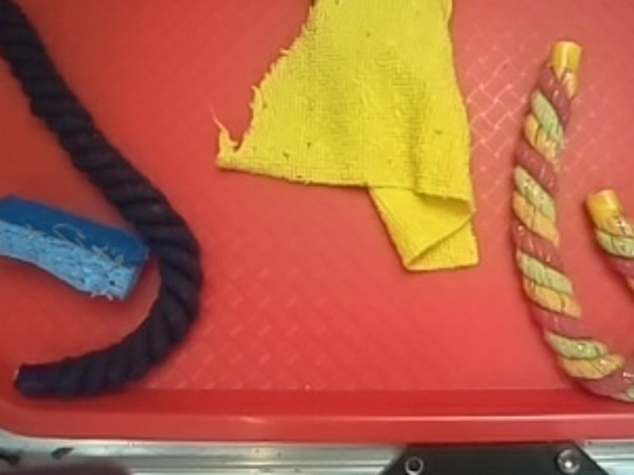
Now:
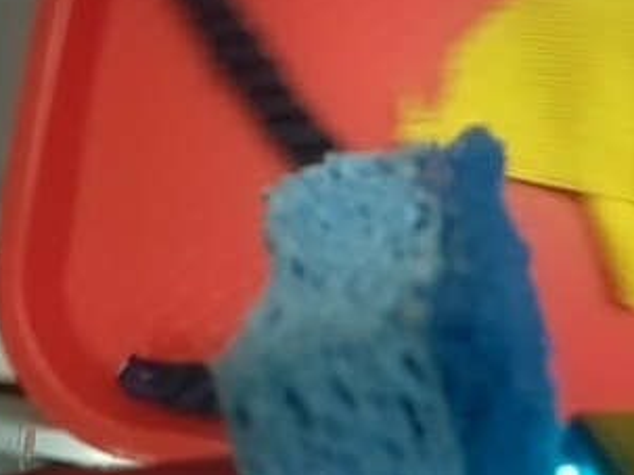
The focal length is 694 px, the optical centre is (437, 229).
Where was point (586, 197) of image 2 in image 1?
[369, 189]
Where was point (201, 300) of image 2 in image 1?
[85, 308]
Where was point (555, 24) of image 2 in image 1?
[325, 61]
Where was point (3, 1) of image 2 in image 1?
out of view
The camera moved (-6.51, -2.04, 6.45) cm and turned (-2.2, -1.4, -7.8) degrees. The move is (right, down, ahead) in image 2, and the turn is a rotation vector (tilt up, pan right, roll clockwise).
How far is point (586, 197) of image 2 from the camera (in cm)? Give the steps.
In image 1: (369, 189)
Lens distortion: small
Corrected for the turn = (369, 189) rotated by (2.2, 1.4, 7.8) degrees = (394, 155)
Parallax in x = 394 - 586 = -192 px
Pixels from centre = 394 - 437 = -43 px
Depth = (focal length * move right - pixels from centre * move ahead) / parallax = (694 * (-6.51) - (-43) * 6.45) / (-192) = (-4517.94 - (-277.35)) / (-192) = -4240.59 / (-192) = 22.1 cm
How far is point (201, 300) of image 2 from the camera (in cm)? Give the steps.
In image 1: (85, 308)
Lens distortion: too large to triangulate
Depth by eye ~ 22.2 cm
